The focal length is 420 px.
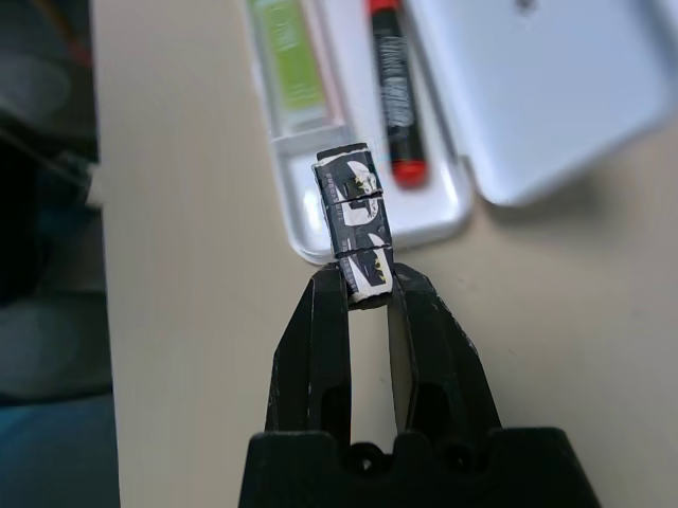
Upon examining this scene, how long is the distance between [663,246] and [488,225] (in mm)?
78

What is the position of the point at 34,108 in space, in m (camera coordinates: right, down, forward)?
(-0.277, -0.136, 0.384)

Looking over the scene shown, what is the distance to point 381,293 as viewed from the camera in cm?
11.0

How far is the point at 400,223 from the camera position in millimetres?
199

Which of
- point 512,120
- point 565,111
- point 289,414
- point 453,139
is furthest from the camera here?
point 453,139

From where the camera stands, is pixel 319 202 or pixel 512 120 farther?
pixel 319 202

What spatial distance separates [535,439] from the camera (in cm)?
6.0

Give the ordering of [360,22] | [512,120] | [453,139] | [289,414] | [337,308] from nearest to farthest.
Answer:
[289,414], [337,308], [512,120], [453,139], [360,22]

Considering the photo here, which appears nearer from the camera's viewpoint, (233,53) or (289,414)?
(289,414)

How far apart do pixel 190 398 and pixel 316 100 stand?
0.511ft

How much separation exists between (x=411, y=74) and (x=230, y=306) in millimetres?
146

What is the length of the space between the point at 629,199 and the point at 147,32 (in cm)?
27.3

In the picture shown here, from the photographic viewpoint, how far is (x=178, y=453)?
0.18 meters

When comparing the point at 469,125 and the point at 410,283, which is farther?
the point at 469,125

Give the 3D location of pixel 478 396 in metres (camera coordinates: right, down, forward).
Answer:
(0.027, 0.026, 0.077)

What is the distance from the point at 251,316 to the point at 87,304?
24.6 cm

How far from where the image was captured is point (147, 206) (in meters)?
0.21

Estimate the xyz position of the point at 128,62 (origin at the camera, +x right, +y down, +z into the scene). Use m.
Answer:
(-0.117, -0.110, 0.237)

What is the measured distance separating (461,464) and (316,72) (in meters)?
0.20

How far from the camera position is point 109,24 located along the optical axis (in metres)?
0.24

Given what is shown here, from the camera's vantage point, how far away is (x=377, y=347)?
0.19m

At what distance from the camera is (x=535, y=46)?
0.16 metres

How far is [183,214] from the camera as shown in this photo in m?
0.21
